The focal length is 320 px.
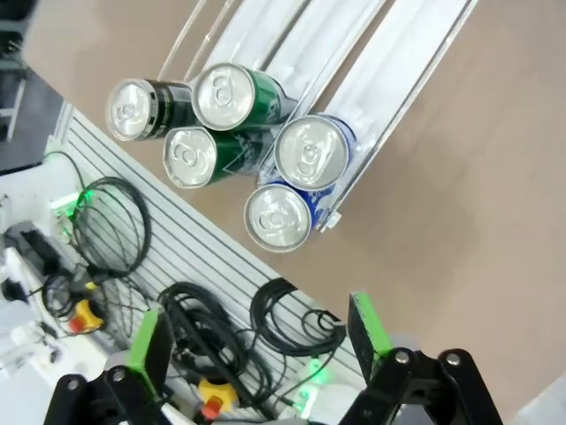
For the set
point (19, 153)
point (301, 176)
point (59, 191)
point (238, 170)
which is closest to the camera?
point (301, 176)

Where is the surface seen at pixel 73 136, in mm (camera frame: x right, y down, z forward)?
(-497, -197, 634)

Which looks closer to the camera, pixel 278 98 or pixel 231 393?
pixel 278 98

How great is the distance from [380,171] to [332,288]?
15.3 cm

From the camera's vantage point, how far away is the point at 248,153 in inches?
11.27

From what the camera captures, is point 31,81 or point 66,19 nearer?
point 66,19

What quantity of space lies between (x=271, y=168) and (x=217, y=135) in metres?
0.13

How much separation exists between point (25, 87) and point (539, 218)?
8.972 feet

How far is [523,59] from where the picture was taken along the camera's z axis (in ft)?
0.82

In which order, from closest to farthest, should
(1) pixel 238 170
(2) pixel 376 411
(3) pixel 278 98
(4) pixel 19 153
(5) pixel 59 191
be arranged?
(2) pixel 376 411 < (3) pixel 278 98 < (1) pixel 238 170 < (5) pixel 59 191 < (4) pixel 19 153

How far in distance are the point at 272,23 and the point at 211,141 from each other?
0.616 ft

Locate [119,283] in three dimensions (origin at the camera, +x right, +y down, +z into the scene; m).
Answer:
(-0.398, 0.155, 0.705)

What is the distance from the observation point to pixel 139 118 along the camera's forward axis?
0.781ft

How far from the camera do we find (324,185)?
0.21 m

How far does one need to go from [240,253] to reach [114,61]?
39.6cm

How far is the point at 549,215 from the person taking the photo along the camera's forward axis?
0.939ft

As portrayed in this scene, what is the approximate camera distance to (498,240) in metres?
0.31

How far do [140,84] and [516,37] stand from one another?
385 mm

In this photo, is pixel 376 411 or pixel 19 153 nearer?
pixel 376 411

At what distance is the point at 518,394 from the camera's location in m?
0.35

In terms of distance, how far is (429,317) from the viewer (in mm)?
363

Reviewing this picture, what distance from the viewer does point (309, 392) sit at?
0.58m

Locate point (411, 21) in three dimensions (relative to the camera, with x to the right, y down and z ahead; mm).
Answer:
(134, -207, 274)
